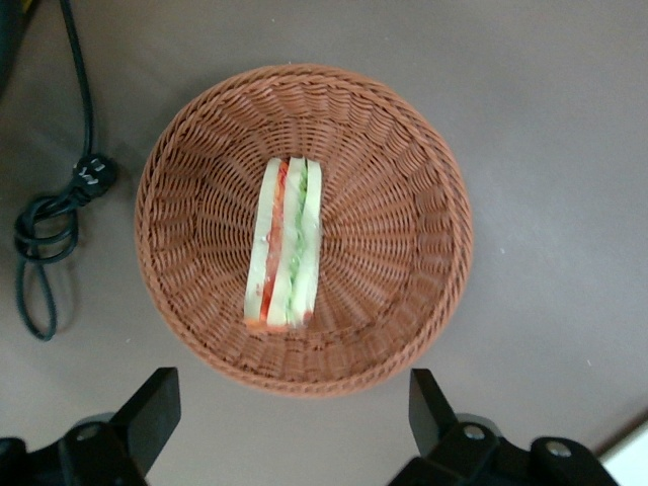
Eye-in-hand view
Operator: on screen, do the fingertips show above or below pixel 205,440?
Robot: above
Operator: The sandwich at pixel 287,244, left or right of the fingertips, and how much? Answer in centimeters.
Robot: 1.8cm to the left
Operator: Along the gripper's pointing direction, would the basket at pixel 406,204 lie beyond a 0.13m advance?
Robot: yep
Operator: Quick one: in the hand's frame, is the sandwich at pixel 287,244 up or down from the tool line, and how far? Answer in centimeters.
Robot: 3.1cm up
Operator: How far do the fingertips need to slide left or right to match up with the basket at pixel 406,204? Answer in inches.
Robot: 3.5in to the right
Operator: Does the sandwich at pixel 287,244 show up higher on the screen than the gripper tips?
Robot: yep
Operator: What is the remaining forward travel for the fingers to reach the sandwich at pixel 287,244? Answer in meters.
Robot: 0.149m
